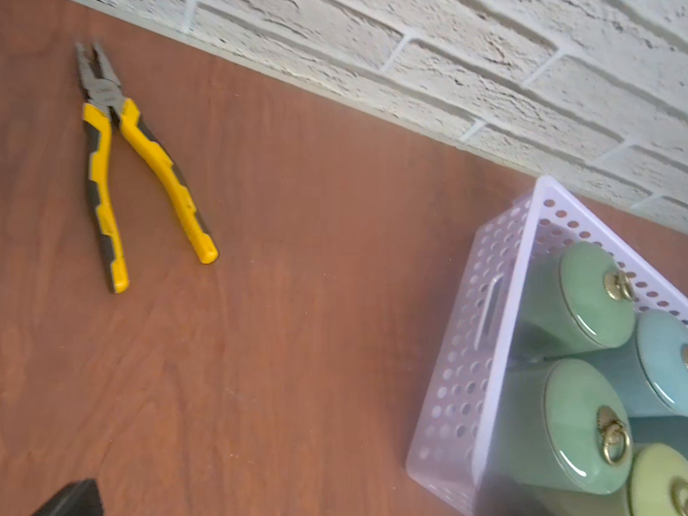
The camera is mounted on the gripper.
Operator: What distance separates the spot at pixel <648, 340> from the spot at pixel <95, 285>, in centimetres? Answer in JSON.
Robot: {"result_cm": 42.0}
Operator: Estimate depth: the spot at pixel <477, 99>. Answer in centimetres. Answer in JSON.
Robot: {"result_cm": 45.5}
Operator: For this image, is the camera closer to the spot at pixel <95, 285> or not, when compared with the spot at pixel <234, 175>? Answer in JSON.
Robot: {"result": true}
Operator: Distance from the spot at pixel <119, 0> to the spot at pixel <446, 131>, in centimetres? Answer in JSON.
Robot: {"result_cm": 35.5}
Operator: Okay, the spot at pixel <166, 46> versus the spot at pixel <446, 131>: which one's closer to the camera? Answer in JSON.
Robot: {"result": "spot at pixel <166, 46>"}
Operator: The spot at pixel <648, 340>: more than 19 cm from the lens or not? Answer in JSON.
Robot: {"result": true}
Operator: Along the viewing direction, how far away is the spot at pixel <119, 0>, in centimetres? Answer in JSON.
Robot: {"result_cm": 32.0}
